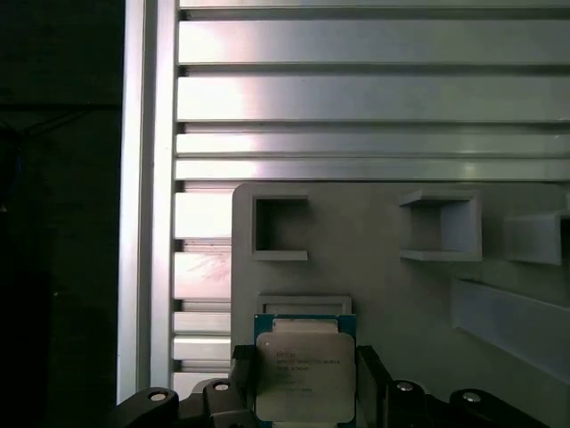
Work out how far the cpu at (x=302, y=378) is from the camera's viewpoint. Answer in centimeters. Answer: 14.9
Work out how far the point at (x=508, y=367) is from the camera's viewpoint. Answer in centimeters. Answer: 22.3
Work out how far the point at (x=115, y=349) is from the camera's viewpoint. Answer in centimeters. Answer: 102.3
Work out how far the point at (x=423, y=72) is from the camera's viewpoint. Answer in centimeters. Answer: 23.9
